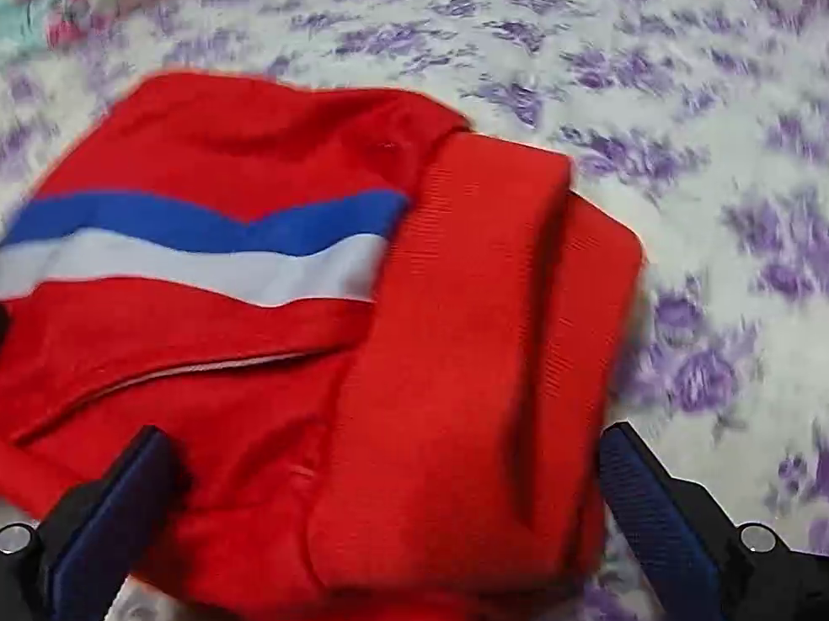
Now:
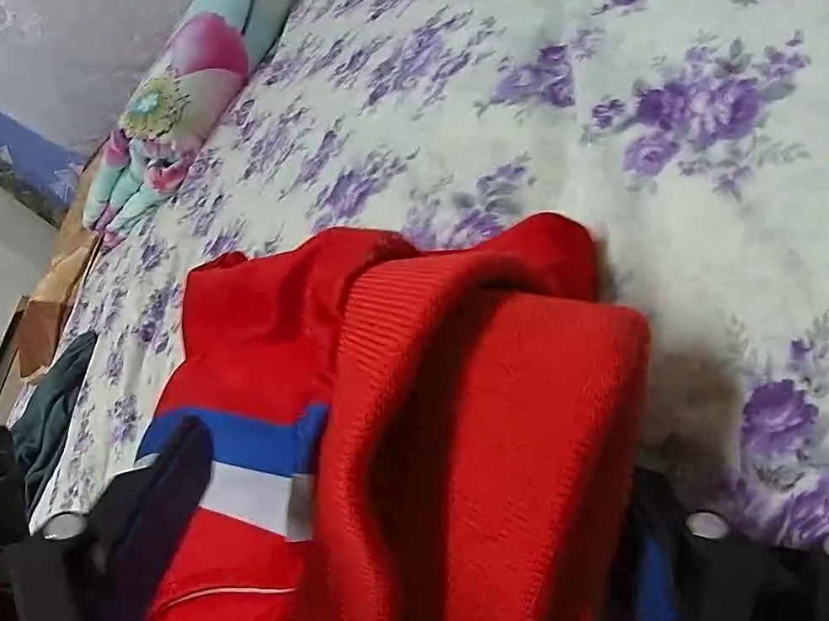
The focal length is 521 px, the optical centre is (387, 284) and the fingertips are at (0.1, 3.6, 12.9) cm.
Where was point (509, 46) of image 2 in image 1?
[488, 68]
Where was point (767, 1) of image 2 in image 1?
[691, 126]
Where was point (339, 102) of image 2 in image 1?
[295, 41]
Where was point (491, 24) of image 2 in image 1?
[473, 49]
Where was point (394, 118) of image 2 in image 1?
[368, 71]
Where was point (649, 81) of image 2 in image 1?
[599, 132]
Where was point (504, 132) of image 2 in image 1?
[483, 115]
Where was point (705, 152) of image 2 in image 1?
[635, 178]
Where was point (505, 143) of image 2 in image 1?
[483, 122]
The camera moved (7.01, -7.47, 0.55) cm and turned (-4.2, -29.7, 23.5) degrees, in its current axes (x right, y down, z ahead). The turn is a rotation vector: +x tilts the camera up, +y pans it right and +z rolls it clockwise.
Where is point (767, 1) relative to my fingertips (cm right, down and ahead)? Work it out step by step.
Match in image 1: (691, 126)
Lens distortion: too large to triangulate
Depth ≈ 10.9 cm
Right of the camera ≈ 11.6 cm
Down from the camera ≈ -8.7 cm
Offset = (right, down, depth) - fingertips = (11.6, -8.7, 10.9) - (0.1, 3.6, 12.9) = (11.5, -12.3, -2.0) cm
Between the fingers? no
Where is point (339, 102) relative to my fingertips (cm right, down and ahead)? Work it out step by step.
Match in image 1: (295, 41)
Lens distortion: too large to triangulate
Depth ≈ 33.2 cm
Right of the camera ≈ -3.3 cm
Down from the camera ≈ -12.2 cm
Offset = (right, down, depth) - fingertips = (-3.3, -12.2, 33.2) - (0.1, 3.6, 12.9) = (-3.4, -15.8, 20.3) cm
Between the fingers? no
